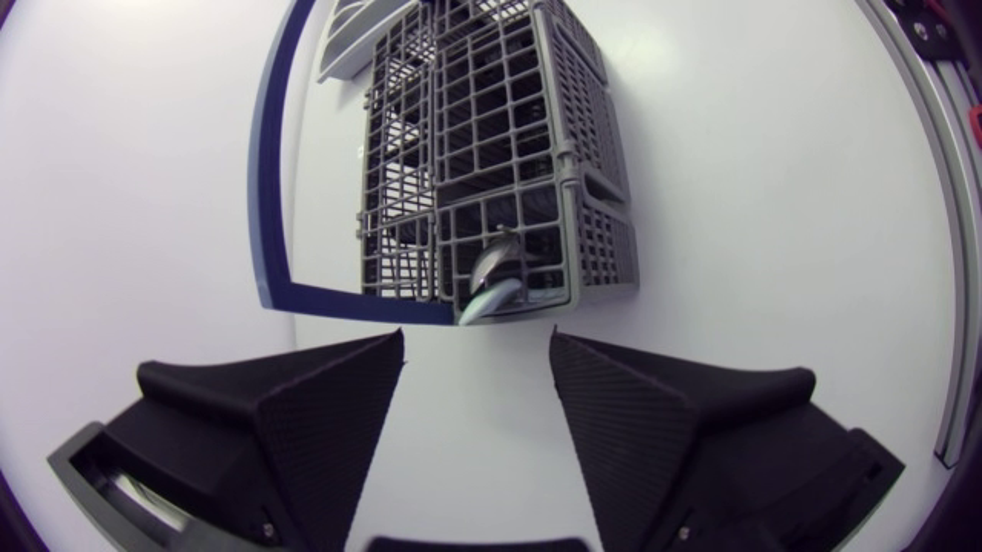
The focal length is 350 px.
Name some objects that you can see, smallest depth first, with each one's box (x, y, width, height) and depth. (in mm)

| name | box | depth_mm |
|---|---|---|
| blue rectangular frame | [249, 0, 205, 325] | 104 |
| metal spoon | [470, 233, 52, 61] | 142 |
| gray plastic cutlery basket | [359, 0, 279, 320] | 167 |

